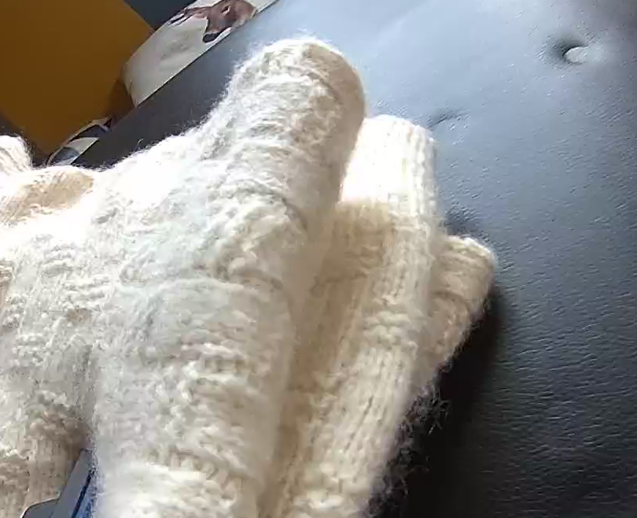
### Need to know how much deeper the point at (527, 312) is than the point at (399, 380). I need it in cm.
5.8 cm.

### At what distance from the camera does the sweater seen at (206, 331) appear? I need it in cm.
8.1 cm.

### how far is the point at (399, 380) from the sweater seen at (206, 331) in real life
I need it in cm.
4.3 cm.

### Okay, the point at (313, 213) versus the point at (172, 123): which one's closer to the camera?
The point at (313, 213).

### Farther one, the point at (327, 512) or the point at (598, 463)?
The point at (598, 463).

